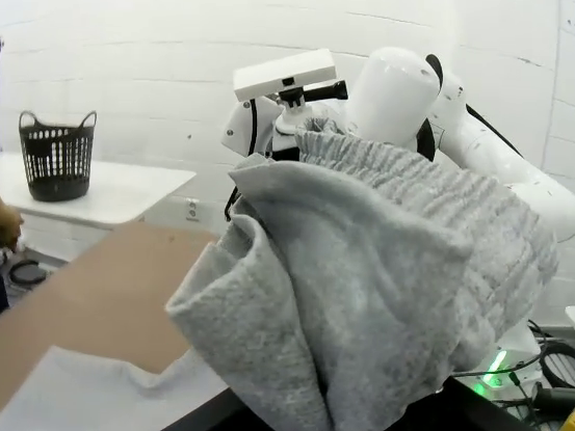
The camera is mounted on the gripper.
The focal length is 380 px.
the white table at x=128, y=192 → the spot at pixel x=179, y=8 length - 45.4 inches.
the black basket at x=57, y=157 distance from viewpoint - 33.8 inches.
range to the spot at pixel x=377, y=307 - 3.4 inches.
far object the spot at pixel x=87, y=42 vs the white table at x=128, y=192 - The spot at pixel x=87, y=42.
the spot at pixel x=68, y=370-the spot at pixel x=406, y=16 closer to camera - The spot at pixel x=68, y=370.
